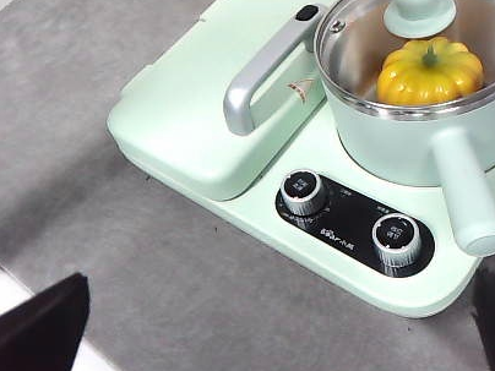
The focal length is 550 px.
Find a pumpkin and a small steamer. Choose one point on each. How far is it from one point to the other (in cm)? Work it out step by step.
Pumpkin: pixel (430, 74), depth: about 42.3 cm
Small steamer: pixel (418, 153), depth: about 39.4 cm
Offset across the image: about 6.3 cm
Depth offset = 42.3 - 39.4 = 2.9 cm
Distance = sqrt(offset across the image^2 + depth offset^2) = sqrt(6.3^2 + 2.9^2) = 6.9 cm
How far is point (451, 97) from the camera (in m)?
0.415
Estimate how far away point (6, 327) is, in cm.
9.5
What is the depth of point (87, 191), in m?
0.590
